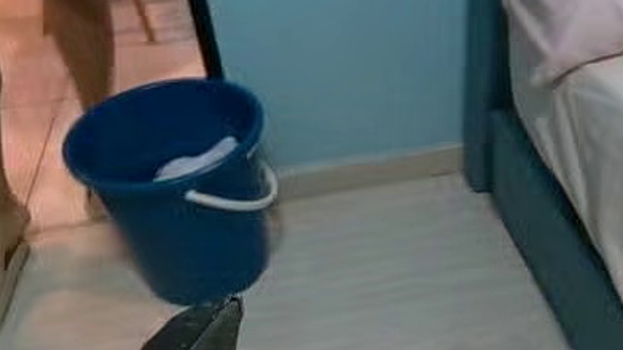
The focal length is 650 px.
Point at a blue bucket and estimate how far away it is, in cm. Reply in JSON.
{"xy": [195, 233], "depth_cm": 93.3}
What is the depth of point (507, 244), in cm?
110.1
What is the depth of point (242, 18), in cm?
99.5
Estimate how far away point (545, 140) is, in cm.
82.1
